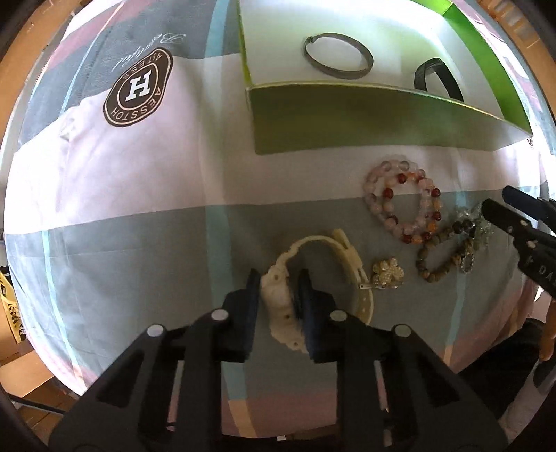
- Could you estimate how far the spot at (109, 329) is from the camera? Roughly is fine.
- approx. 5 in
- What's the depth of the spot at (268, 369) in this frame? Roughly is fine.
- approx. 5 in
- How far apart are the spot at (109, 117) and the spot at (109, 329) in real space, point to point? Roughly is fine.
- approx. 7 in
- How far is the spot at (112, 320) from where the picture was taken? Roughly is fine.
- approx. 5 in
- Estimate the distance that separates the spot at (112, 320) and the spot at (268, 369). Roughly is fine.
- approx. 5 in
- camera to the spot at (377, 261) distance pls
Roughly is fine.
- approx. 5 in
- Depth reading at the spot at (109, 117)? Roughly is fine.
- approx. 5 in
